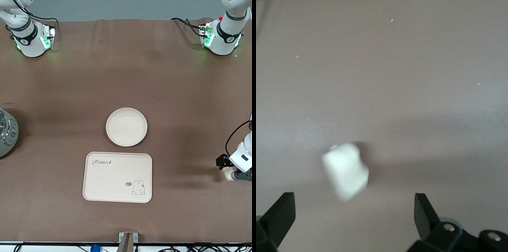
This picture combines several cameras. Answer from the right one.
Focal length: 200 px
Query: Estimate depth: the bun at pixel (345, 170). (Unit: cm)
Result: Maybe 30.6cm.
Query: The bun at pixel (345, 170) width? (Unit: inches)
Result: I'd estimate 2.3in.
